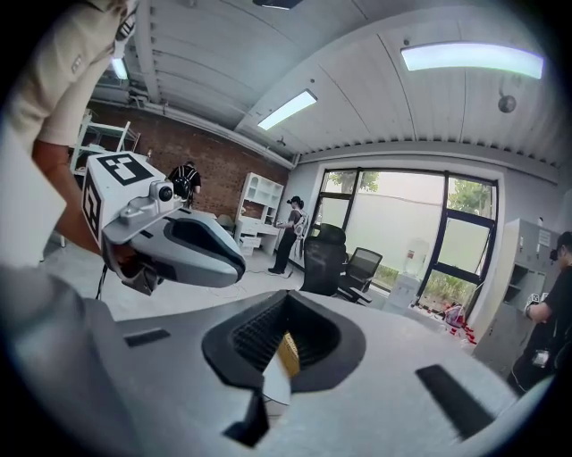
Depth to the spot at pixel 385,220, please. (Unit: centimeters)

219.5 cm

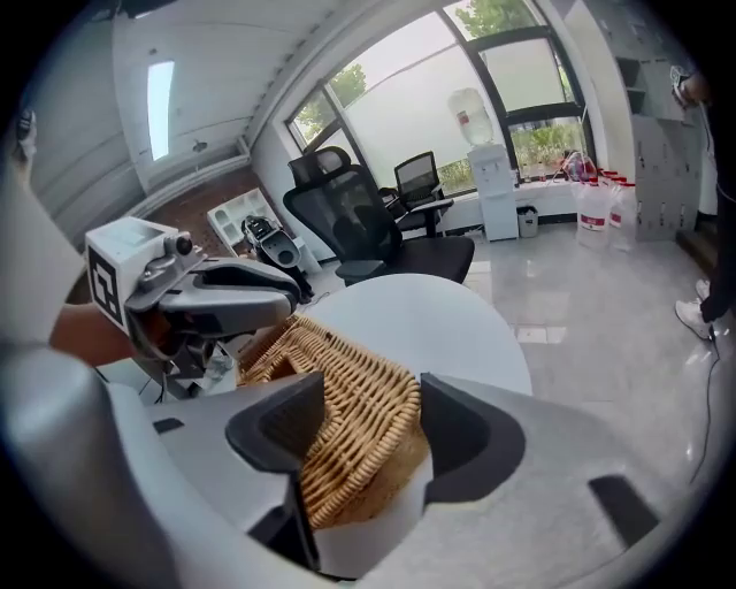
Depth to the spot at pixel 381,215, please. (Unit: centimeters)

95.5 cm

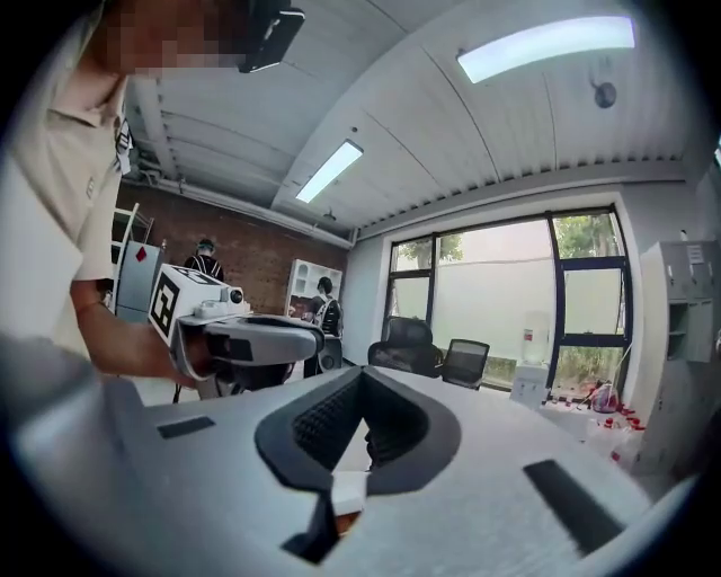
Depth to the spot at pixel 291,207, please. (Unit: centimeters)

302.6 cm

